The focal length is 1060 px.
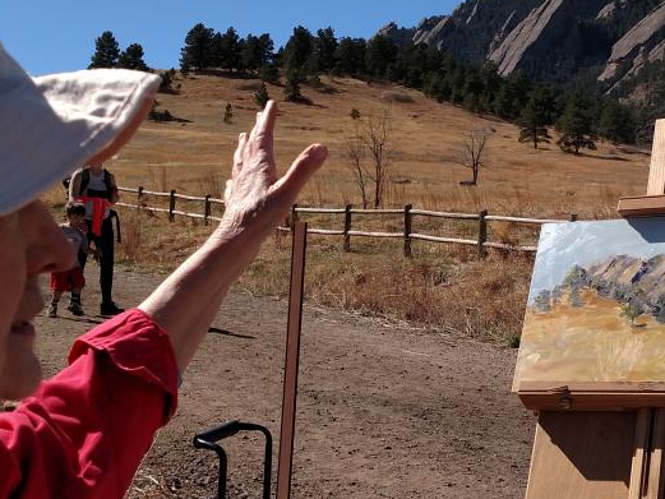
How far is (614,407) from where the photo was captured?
3316mm

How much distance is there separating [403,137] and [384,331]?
46874 millimetres

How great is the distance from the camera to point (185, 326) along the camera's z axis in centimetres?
192

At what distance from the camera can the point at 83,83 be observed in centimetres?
124

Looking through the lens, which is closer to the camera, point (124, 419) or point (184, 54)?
point (124, 419)

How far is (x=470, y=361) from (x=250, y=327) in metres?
2.86

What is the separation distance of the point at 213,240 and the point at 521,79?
77.4m

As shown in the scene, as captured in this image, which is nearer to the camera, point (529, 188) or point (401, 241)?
point (401, 241)

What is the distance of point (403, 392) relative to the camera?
8905 mm

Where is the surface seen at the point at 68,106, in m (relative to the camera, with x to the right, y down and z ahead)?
(-0.28, -0.15, 1.19)

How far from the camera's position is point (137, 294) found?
14.8 metres

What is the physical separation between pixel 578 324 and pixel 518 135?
200 feet

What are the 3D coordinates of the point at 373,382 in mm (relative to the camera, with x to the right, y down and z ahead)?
(364, 1155, 9280)

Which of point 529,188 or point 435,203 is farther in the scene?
point 529,188

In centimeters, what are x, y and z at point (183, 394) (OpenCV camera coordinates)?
(-115, 114, 852)

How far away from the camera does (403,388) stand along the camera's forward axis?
9.05 metres

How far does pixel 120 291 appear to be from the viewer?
15.0m

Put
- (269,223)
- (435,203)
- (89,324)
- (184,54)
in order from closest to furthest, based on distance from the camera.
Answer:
(269,223) < (89,324) < (435,203) < (184,54)

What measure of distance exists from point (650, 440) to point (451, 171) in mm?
43506

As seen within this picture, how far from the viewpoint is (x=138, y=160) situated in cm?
4630

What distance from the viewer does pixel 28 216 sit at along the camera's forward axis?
1204 mm

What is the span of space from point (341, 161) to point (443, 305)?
35529 mm

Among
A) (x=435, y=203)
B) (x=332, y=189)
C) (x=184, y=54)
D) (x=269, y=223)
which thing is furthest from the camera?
(x=184, y=54)
